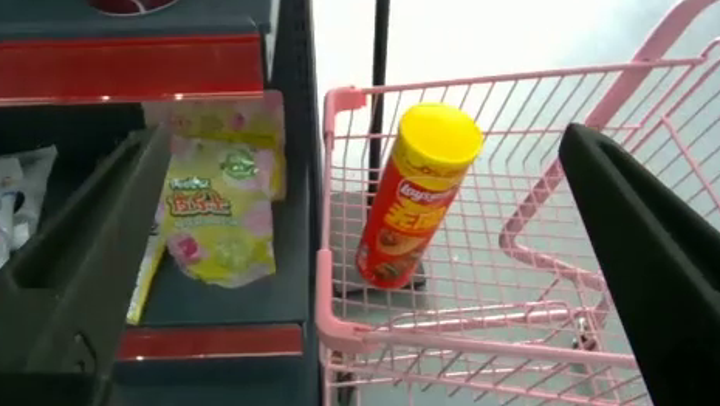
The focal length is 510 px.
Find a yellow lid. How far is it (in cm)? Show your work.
Pixel: (440, 132)
Edges: (404, 114), (477, 151)
Span in the image = √((477 - 404)² + (151 - 114)²) = 82 px
Real span ≈ 6.6 cm
Depth = focal length · real span / span in the image = 510 · 6.6 / 82 = 41.0 cm
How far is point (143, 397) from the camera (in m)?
0.943
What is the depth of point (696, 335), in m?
0.075
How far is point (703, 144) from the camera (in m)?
1.526
